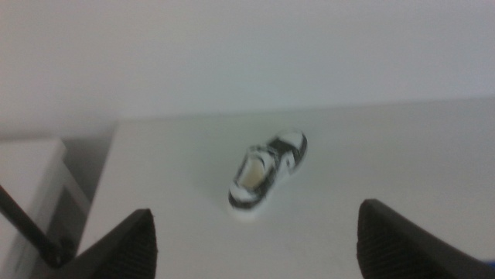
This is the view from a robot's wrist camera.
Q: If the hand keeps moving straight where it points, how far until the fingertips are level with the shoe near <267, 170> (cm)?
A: 28.6 cm forward.
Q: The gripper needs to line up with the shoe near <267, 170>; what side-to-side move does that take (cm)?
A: Best guess: 2.0 cm to the right.
